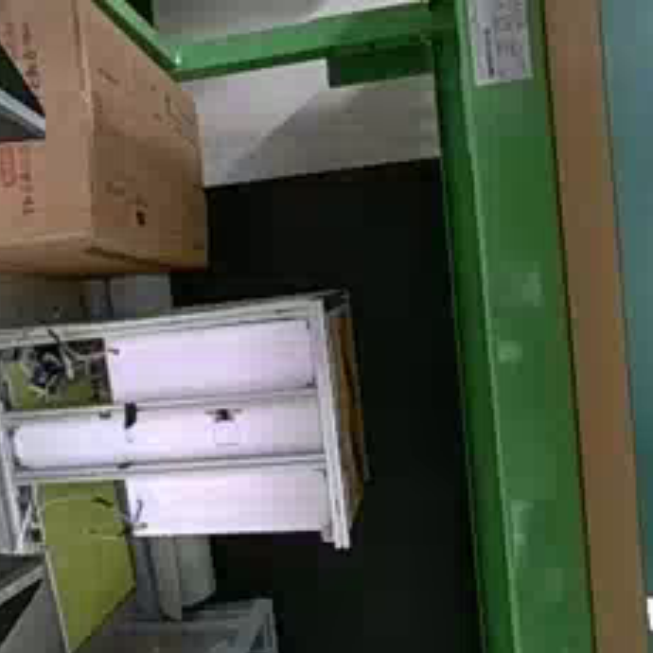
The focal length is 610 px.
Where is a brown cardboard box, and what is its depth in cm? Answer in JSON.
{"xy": [72, 205], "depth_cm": 75.2}
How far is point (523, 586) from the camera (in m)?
0.465
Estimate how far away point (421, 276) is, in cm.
121.8
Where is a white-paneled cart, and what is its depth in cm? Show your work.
Location: (194, 404)
Edge pixels: (162, 315), (187, 532)
Size in pixels = sqrt((187 - 162)^2 + (532 - 315)^2) = 218 px
Physical size: about 33.3 cm
Distance from the camera = focal length * physical size / size in pixels = 610 * 33.3 / 218 = 93.2 cm
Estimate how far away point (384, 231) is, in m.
1.223
